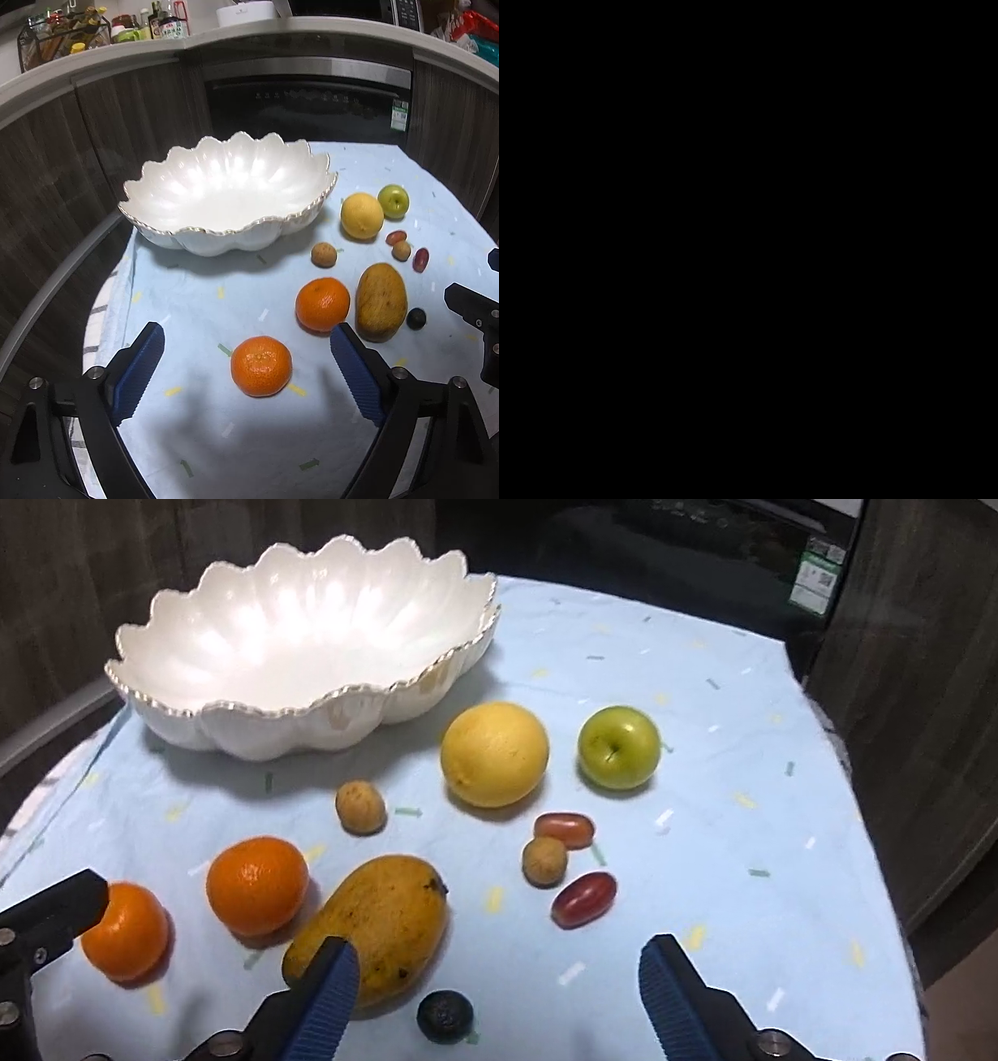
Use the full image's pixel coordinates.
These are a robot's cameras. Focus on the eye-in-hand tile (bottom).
[INFO] the tiny dark round berry at (x=443, y=1014) - width: 0.022 metres
[INFO] camera range to the tiny dark round berry at (x=443, y=1014): 0.176 metres
[INFO] the long yellow mango at (x=377, y=926) distance to camera: 0.178 metres
